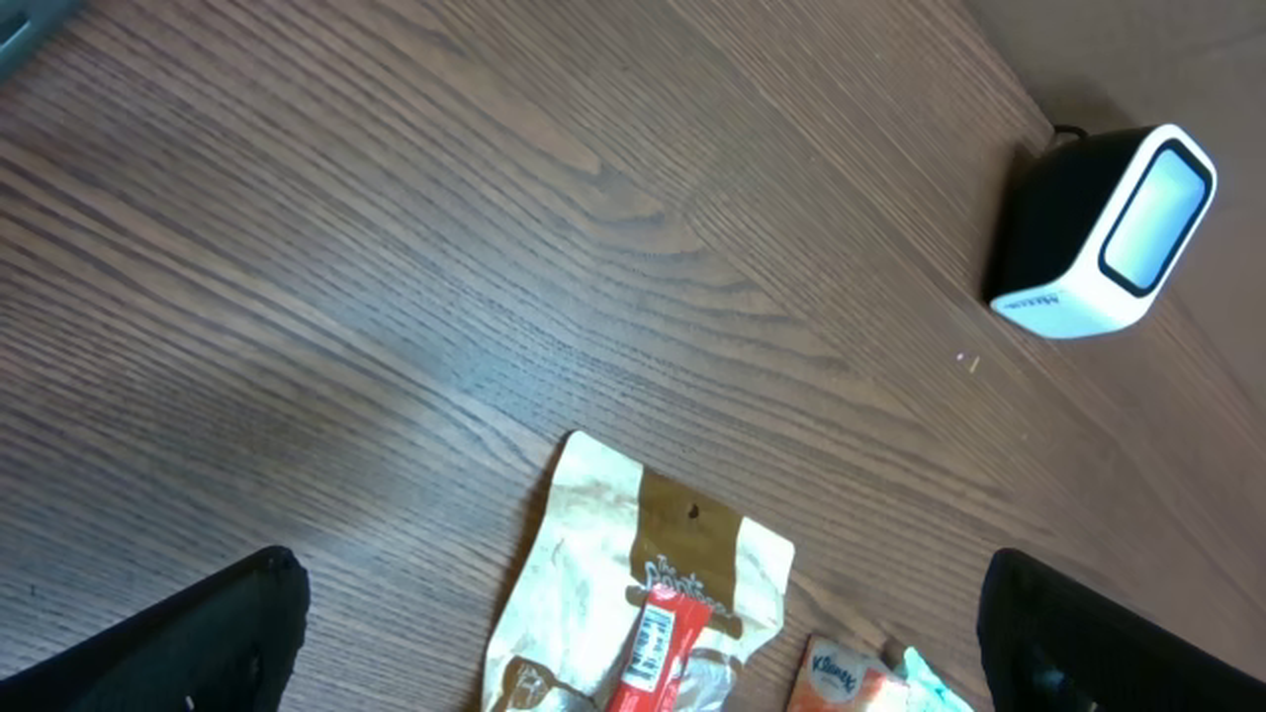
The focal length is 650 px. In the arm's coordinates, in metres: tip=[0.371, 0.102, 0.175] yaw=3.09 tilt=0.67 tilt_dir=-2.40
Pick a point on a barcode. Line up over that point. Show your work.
Barcode: at (643, 671)
Where the gripper would land: (407, 437)
Error right in the picture ~ 0.090 m
Error up in the picture ~ -0.098 m
Picture right, in the arm's axes = (cos(yaw), sin(yaw)) = (cos(3.09), sin(3.09)) = (-0.999, 0.052)
Picture up, in the arm's axes = (-sin(yaw), cos(yaw)) = (-0.052, -0.999)
Move = error right * picture right + error up * picture up = 0.090 * (-0.999, 0.052) + (-0.098) * (-0.052, -0.999) = (-0.085, 0.103) m
New position = tip + move = (0.371, 0.102) + (-0.085, 0.103) = (0.286, 0.205) m
Distance to move = sqrt((-0.085)**2 + 0.103**2) = 0.134 m
Lined up already (within 0.02 m)? 0.134 >= 0.02, so no
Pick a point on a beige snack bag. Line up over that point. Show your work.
Beige snack bag: at (635, 533)
Where the gripper would land: (407, 437)
Error right in the picture ~ 0.094 m
Error up in the picture ~ -0.045 m
Picture right, in the arm's axes = (cos(yaw), sin(yaw)) = (cos(3.09), sin(3.09)) = (-0.999, 0.052)
Picture up, in the arm's axes = (-sin(yaw), cos(yaw)) = (-0.052, -0.999)
Move = error right * picture right + error up * picture up = 0.094 * (-0.999, 0.052) + (-0.045) * (-0.052, -0.999) = (-0.092, 0.050) m
New position = tip + move = (0.371, 0.102) + (-0.092, 0.050) = (0.279, 0.152) m
Distance to move = sqrt((-0.092)**2 + 0.050**2) = 0.105 m
Lined up already (within 0.02 m)? 0.105 >= 0.02, so no
